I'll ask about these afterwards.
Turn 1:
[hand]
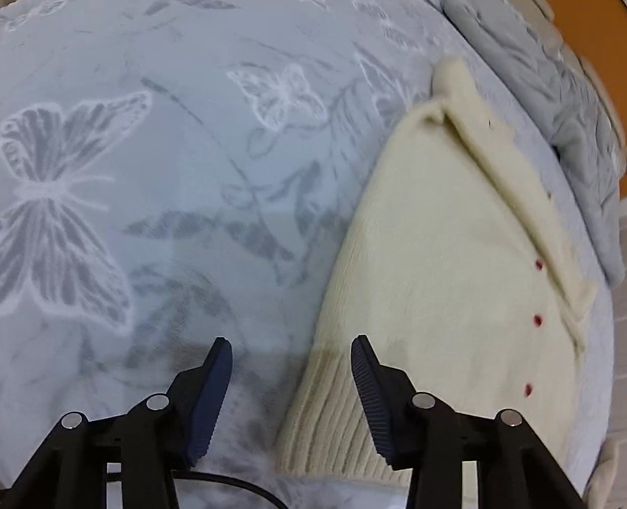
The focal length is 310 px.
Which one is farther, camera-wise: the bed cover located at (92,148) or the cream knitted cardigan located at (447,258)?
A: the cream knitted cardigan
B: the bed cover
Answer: A: the cream knitted cardigan
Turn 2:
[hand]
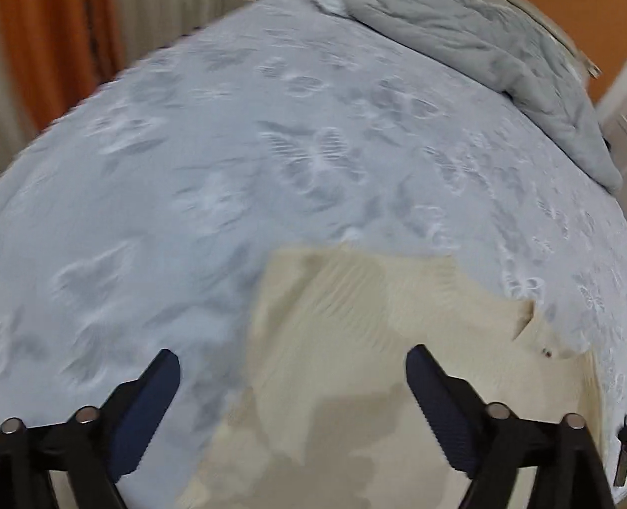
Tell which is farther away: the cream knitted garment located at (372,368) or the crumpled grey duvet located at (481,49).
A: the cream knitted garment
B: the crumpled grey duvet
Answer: B: the crumpled grey duvet
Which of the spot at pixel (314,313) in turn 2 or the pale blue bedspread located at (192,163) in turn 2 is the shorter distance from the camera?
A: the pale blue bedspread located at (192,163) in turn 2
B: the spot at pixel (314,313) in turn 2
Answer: B: the spot at pixel (314,313) in turn 2
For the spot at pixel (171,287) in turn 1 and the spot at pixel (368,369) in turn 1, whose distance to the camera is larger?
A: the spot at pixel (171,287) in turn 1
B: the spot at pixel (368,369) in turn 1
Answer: A: the spot at pixel (171,287) in turn 1
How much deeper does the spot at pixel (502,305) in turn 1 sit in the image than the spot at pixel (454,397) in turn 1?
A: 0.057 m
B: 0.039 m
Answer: A: 0.057 m
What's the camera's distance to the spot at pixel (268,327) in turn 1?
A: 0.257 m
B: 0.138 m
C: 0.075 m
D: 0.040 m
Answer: B: 0.138 m
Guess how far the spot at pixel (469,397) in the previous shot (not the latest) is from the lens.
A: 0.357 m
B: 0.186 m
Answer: B: 0.186 m
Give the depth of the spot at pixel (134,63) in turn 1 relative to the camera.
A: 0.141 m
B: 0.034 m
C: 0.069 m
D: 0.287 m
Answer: A: 0.141 m
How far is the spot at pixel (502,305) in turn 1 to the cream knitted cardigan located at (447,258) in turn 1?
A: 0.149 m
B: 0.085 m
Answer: B: 0.085 m
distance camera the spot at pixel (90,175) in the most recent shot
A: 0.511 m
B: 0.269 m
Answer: B: 0.269 m
